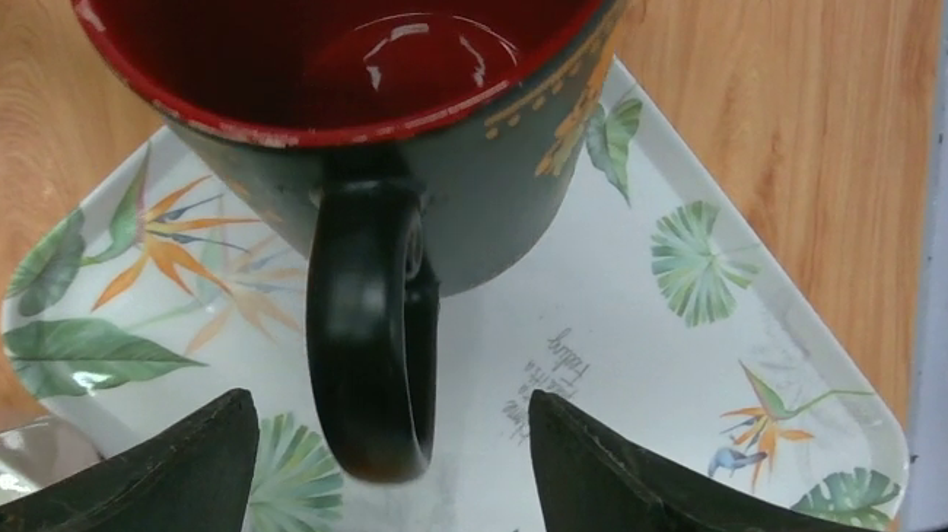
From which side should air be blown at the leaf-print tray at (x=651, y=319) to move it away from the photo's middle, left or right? left
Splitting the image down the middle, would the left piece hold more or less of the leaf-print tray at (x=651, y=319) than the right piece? less
